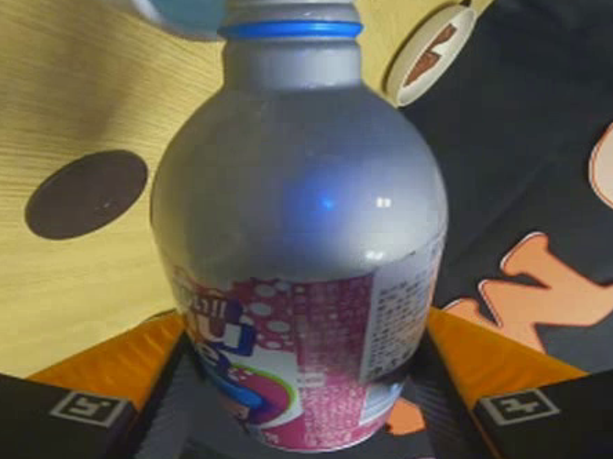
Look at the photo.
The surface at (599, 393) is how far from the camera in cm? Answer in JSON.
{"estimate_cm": 7.5}
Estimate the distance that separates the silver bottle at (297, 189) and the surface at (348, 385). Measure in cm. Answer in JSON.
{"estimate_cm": 6.5}
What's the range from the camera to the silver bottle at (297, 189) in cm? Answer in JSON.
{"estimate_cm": 8.2}
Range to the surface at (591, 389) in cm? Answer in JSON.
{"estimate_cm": 7.8}
